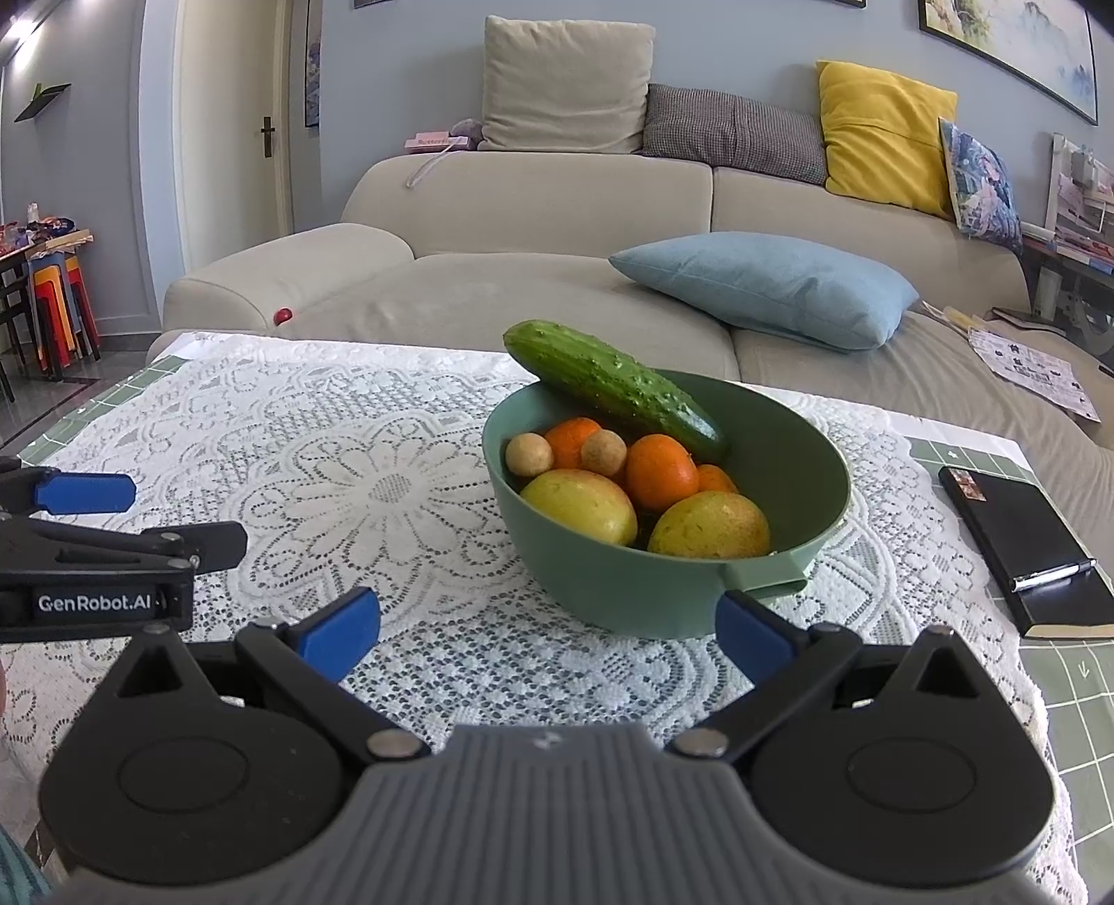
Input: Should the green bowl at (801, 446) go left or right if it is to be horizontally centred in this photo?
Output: Left
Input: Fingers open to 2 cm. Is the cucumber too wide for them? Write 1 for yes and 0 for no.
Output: 1
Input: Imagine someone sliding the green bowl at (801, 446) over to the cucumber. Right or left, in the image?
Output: Left
